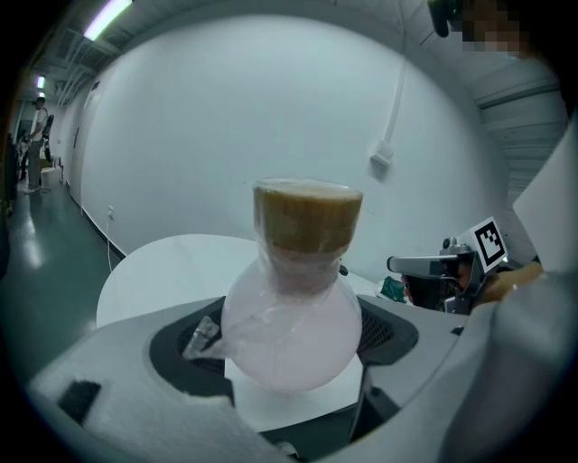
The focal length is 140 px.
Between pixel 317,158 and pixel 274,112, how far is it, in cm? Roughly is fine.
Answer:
29
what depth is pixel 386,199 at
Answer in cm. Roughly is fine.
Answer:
57
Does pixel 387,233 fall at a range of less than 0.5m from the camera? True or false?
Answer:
false
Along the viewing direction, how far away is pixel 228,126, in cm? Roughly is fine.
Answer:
52
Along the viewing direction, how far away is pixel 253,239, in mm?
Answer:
641
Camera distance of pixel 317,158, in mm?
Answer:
546
